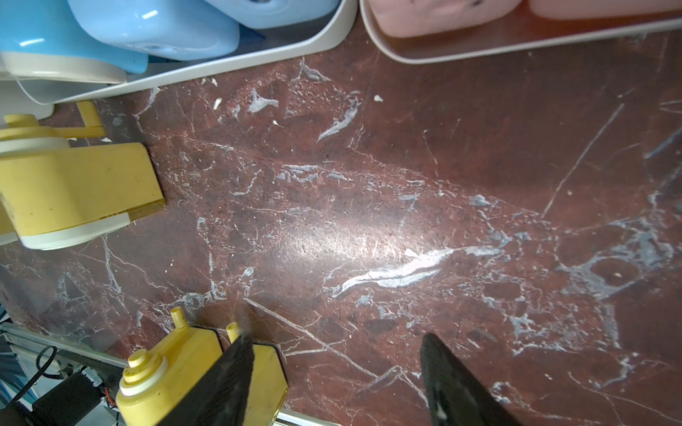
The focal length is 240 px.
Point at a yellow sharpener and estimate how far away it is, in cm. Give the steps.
Location: (74, 194)
Edges: (64, 127), (85, 241)
Apparent size = sqrt((85 - 64)^2 + (241 - 127)^2) = 116 px
Actual size: about 8.3 cm
Depth = focal length * actual size / apparent size = 240 * 8.3 / 116 = 17.2 cm
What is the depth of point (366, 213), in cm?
17.4
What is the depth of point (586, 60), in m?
0.116
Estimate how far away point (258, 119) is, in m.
0.178
